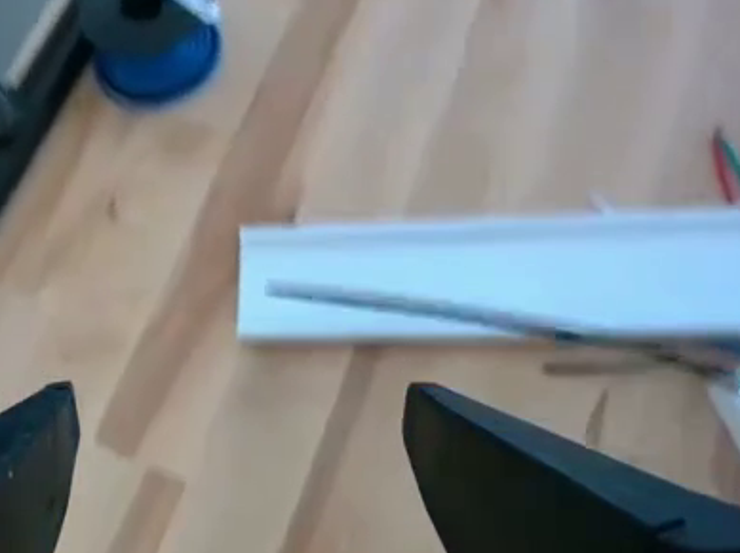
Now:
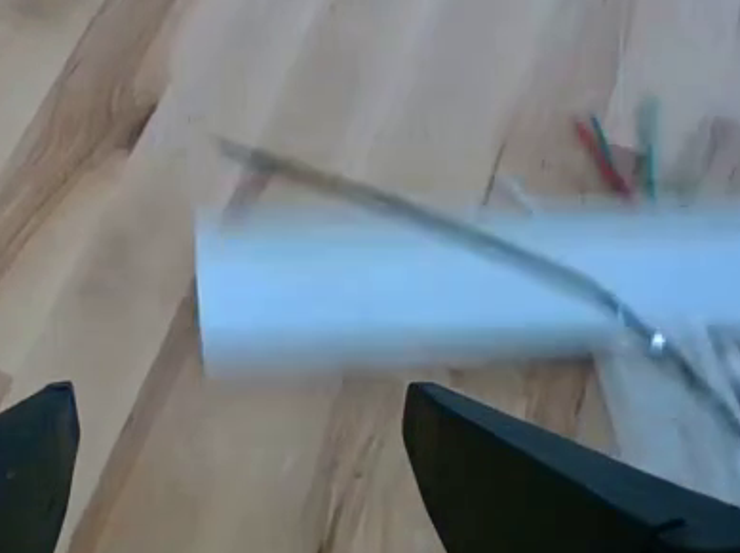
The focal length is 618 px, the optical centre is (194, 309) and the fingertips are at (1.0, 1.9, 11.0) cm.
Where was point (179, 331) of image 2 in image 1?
[334, 433]
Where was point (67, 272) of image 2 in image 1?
[226, 383]
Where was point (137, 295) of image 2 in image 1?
[292, 401]
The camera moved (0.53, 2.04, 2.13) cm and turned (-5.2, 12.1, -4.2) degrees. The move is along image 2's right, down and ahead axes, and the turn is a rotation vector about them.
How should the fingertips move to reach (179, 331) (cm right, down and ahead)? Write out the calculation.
Match in image 1: (334, 433)
Lens distortion: small
Without the rotation = (334, 433) rotated by (5.2, -12.1, 4.2) degrees = (193, 378)
Parallax in y = 378 - 331 = 47 px
Pixels from centre = 378 - 309 = 69 px
Depth = (focal length × move down - pixels from centre × move ahead) / parallax = (618 × 2.04 - 69 × 2.13) / 47 = (1260.72 - 146.97) / 47 = 1113.75 / 47 = 23.7 cm
Right of the camera = (x - centre x) × depth / focal length = (179 - 194) × 23.7 / 618 = -0.6 cm
Down from the camera = (y - centre y) × depth / focal length = (331 - 309) × 23.7 / 618 = 0.8 cm
From the fingertips = (right, down, depth) - fingertips = (-0.6, 0.8, 23.7) - (1.0, 1.9, 11.0) = (-1.6, -1.1, 12.7) cm
Between the fingers? no
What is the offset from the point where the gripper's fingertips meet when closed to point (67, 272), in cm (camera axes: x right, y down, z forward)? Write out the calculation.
Match in image 1: (226, 383)
Lens distortion: small
Without the rotation = (226, 383) rotated by (5.2, -12.1, 4.2) degrees = (91, 324)
Parallax in y = 324 - 272 = 52 px
Pixels from centre = 324 - 309 = 15 px
Depth = (focal length × move down - pixels from centre × move ahead) / parallax = (618 × 2.04 - 15 × 2.13) / 52 = (1260.72 - 31.95) / 52 = 1228.77 / 52 = 23.6 cm
Right of the camera = (x - centre x) × depth / focal length = (67 - 194) × 23.6 / 618 = -4.8 cm
Down from the camera = (y - centre y) × depth / focal length = (272 - 309) × 23.6 / 618 = -1.4 cm
From the fingertips = (right, down, depth) - fingertips = (-4.8, -1.4, 23.6) - (1.0, 1.9, 11.0) = (-5.8, -3.3, 12.6) cm
Between the fingers? no
